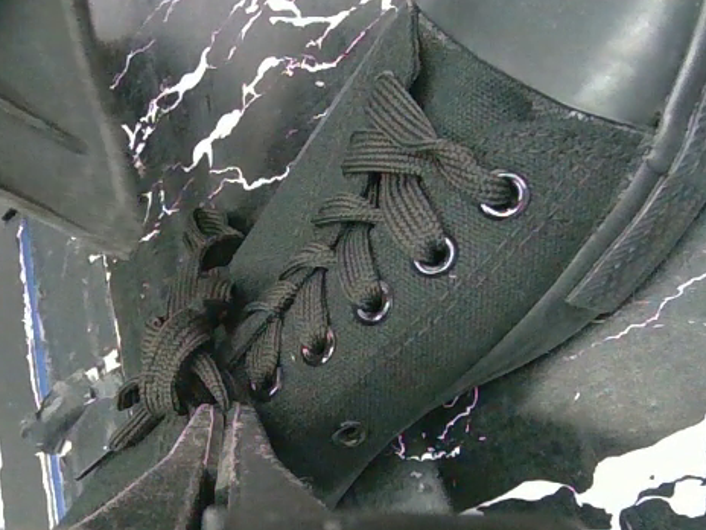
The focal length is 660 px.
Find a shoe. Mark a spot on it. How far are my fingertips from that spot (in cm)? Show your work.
Where the fingertips would meet: pixel (224, 418), depth ≈ 14.9 cm
Shoe: pixel (507, 174), depth ≈ 12.5 cm
Forward = object depth − fingertip depth = 12.5 − 14.9 = -2.4 cm
Right of the fingertips ≈ 5.5 cm
Down from the fingertips ≈ -4.9 cm
Straight-line distance = √(forward² + right² + down²) = √((-2.4)² + 5.5² + (-4.9)²) = 7.7 cm
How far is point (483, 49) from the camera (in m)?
0.133
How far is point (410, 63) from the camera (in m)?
0.146
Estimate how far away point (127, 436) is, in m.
0.180
